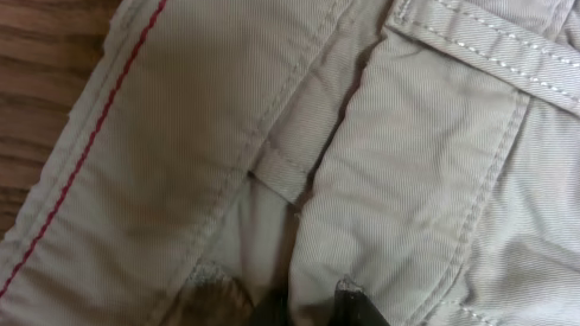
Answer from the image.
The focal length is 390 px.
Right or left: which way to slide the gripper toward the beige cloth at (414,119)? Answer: right
